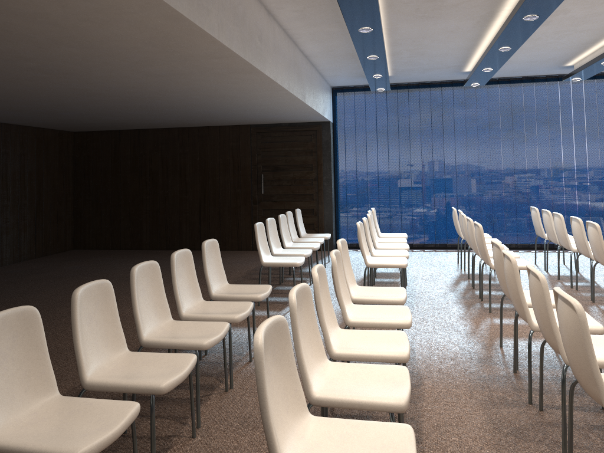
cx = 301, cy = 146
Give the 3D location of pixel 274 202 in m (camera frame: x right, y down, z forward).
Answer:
(-0.53, 1.07, 10.01)

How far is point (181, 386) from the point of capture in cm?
358

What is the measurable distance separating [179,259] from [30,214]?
23.0 ft

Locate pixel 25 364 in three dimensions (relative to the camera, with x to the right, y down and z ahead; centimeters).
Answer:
(-120, 95, 225)

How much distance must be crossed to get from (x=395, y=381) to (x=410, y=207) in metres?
7.46

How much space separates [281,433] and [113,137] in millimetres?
9712

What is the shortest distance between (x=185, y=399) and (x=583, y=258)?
726 centimetres

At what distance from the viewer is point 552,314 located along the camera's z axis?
2705 millimetres

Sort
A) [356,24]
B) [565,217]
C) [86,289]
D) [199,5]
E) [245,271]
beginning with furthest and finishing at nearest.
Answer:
1. [565,217]
2. [245,271]
3. [356,24]
4. [199,5]
5. [86,289]

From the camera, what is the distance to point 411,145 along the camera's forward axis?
976 cm

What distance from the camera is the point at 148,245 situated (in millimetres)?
10428

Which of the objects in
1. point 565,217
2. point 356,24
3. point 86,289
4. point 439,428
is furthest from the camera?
point 565,217

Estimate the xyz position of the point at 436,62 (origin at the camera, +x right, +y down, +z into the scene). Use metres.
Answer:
(2.09, -1.32, 8.05)

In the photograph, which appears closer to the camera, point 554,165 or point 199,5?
point 199,5

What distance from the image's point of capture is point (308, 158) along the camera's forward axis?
32.6 feet

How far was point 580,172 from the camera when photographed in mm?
9192

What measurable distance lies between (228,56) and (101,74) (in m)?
1.46

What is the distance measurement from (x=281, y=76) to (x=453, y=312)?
3133mm

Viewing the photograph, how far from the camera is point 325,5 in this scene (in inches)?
206

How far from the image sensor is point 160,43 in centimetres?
392

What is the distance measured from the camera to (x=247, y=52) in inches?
180

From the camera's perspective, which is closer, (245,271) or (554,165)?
(245,271)
